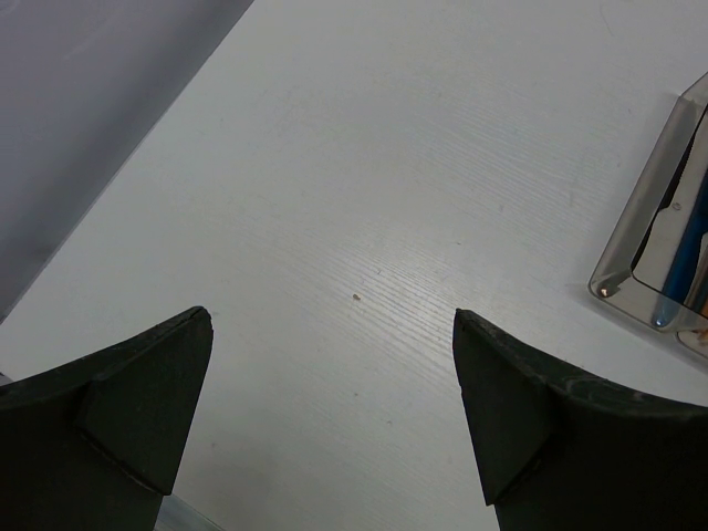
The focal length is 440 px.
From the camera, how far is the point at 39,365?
365 millimetres

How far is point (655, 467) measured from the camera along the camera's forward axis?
53 millimetres

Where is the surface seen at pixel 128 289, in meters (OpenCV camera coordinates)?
(-0.190, 0.017, 0.379)

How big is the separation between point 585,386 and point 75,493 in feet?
0.311

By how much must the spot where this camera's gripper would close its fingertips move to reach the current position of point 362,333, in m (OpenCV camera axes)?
(0.019, 0.037, 0.215)

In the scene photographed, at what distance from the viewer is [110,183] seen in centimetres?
40.6

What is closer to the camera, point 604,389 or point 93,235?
point 604,389

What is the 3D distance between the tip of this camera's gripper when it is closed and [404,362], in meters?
0.223

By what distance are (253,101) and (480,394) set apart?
38.5 centimetres

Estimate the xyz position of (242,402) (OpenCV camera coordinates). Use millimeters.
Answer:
(-84, 108, 353)

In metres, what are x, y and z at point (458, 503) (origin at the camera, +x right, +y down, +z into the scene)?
(0.086, 0.179, 0.330)

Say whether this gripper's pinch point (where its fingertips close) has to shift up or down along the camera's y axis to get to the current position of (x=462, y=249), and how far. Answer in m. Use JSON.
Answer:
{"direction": "up", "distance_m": 0.035}

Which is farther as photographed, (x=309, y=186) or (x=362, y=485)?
(x=309, y=186)

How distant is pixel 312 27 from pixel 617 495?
47.9 cm

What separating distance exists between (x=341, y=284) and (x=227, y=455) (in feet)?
0.541

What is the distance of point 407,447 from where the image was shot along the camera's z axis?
1.118 ft

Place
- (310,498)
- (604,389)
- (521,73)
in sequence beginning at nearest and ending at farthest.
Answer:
(604,389), (310,498), (521,73)

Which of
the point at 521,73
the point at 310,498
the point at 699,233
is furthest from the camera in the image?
the point at 521,73

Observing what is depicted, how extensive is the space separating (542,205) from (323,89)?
0.768 feet

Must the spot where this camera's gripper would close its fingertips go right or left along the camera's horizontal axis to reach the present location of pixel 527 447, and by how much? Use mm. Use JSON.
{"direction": "right", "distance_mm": 42}

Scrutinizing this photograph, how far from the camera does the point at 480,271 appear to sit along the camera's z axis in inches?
14.77

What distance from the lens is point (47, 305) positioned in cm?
37.8

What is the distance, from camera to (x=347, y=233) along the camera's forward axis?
0.386m

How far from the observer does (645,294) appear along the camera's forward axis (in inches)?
14.42

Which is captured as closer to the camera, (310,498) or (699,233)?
(310,498)

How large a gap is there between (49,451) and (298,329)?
298mm

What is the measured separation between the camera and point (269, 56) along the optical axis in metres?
0.435
